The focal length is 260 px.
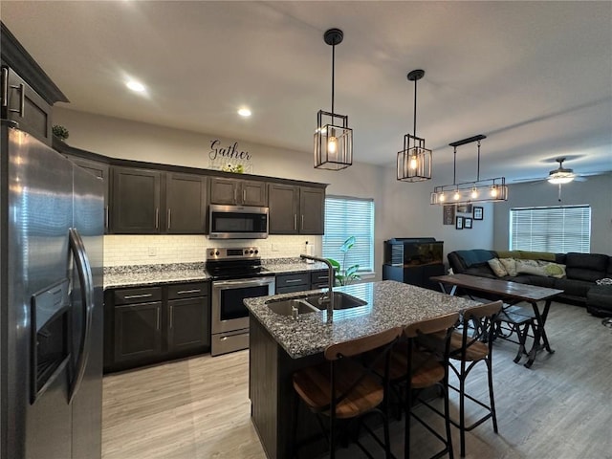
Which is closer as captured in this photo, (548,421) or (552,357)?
(548,421)

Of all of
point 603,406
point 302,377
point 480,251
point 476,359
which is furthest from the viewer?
point 480,251

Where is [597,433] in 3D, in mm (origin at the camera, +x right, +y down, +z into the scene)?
(2253, 1579, 2012)

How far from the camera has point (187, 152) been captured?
3656 mm

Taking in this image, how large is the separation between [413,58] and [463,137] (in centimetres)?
222

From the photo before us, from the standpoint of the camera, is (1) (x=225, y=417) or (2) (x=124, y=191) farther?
(2) (x=124, y=191)

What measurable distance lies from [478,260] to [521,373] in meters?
4.21

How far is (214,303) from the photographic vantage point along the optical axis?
3137 millimetres

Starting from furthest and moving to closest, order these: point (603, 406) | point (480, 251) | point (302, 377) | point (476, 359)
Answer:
point (480, 251) → point (603, 406) → point (476, 359) → point (302, 377)

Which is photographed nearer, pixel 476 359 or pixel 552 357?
pixel 476 359

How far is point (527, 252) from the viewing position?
6.82 metres

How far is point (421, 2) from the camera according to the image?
149 centimetres

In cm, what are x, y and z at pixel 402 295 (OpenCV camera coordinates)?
(89, 61, 240)

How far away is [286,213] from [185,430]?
2811 millimetres

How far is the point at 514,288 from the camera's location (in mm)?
3498

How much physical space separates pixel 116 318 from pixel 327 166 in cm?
263

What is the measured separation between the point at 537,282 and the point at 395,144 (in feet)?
16.2

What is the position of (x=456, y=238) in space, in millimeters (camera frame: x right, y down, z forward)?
(4154, 251, 7172)

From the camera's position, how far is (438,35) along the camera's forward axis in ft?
5.74

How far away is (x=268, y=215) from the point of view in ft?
12.8

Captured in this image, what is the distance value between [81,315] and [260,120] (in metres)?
2.74

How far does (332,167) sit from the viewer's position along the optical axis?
2139mm

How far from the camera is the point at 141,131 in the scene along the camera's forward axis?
337cm
